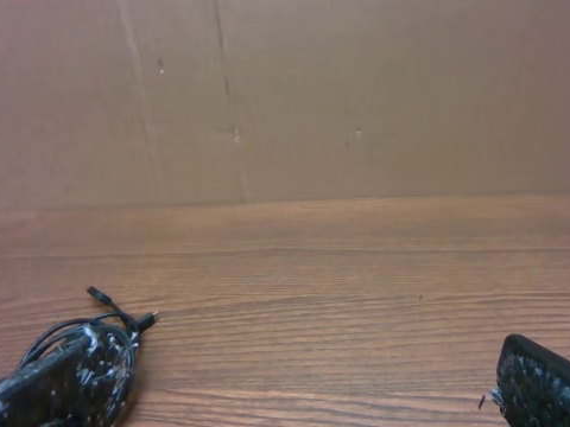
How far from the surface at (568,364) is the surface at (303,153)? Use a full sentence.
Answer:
The estimated distance from the surface at (568,364) to the surface at (303,153) is 55.6 cm.
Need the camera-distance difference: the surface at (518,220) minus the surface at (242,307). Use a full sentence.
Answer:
The camera's distance to the surface at (518,220) is greater than its distance to the surface at (242,307) by 9.9 cm.
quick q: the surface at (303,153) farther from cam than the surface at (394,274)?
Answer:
yes
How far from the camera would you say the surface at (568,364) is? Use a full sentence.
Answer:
Looking through the camera, the surface at (568,364) is about 7.2 cm away.
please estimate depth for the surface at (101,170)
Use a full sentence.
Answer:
The distance between the lens and the surface at (101,170) is 67.9 cm.
